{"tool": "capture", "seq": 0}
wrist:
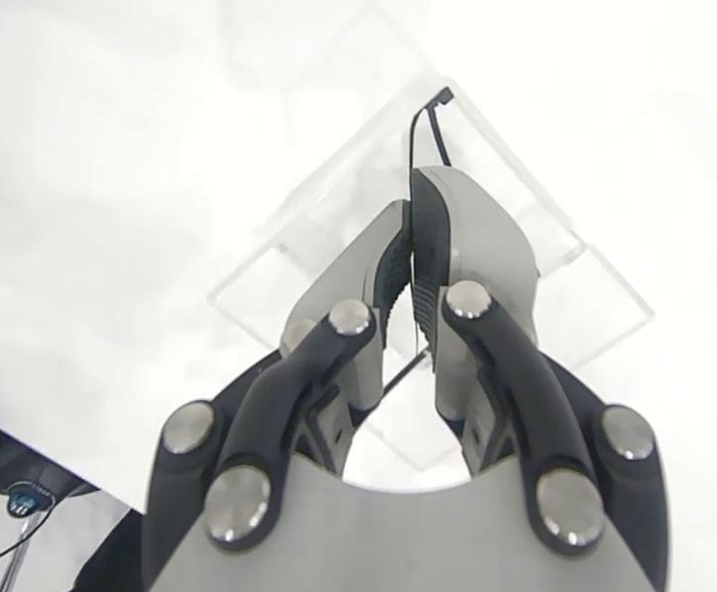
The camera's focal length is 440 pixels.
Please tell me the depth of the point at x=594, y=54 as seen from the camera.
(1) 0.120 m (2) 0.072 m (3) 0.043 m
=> 1
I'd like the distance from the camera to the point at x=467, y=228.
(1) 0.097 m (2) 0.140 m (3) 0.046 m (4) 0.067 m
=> 1
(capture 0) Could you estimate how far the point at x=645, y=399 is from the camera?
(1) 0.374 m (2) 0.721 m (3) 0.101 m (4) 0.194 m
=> 4
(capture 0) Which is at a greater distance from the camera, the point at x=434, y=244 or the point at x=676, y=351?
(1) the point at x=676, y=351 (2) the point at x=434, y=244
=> 1
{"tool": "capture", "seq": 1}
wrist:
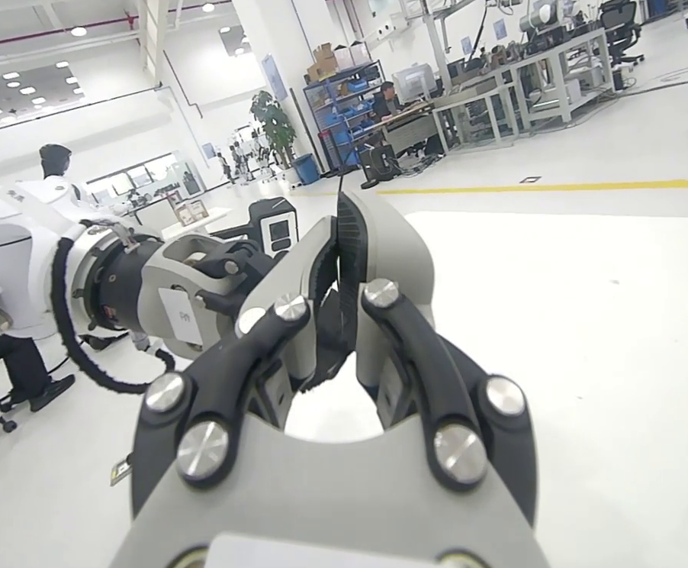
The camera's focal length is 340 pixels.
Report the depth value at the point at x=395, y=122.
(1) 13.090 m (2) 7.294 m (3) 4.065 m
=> 3
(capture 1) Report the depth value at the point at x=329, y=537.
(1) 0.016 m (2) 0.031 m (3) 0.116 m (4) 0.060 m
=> 4
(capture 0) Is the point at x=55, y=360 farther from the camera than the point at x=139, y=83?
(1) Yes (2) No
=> 1
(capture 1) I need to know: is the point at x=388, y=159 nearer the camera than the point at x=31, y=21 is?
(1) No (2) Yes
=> 2
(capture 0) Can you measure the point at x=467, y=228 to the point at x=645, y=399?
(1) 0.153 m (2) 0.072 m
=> 1
